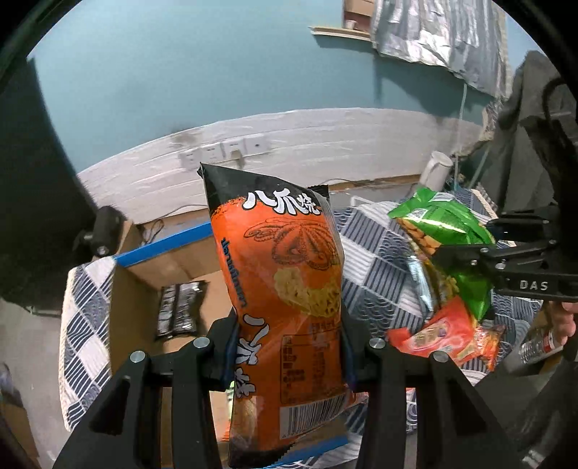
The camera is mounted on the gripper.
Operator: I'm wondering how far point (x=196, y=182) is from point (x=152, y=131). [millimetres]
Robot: roughly 291 mm
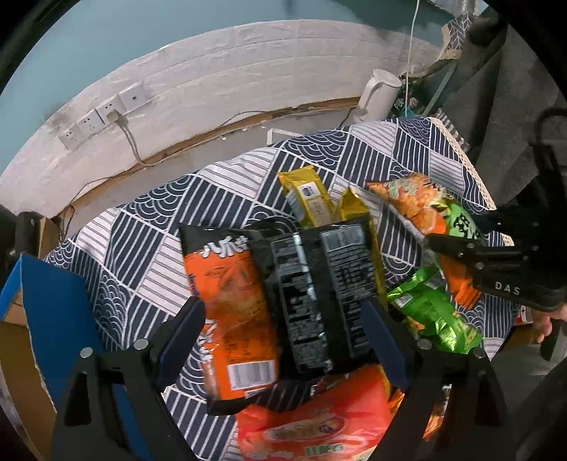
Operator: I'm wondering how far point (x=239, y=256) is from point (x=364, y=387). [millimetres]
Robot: roughly 141 mm
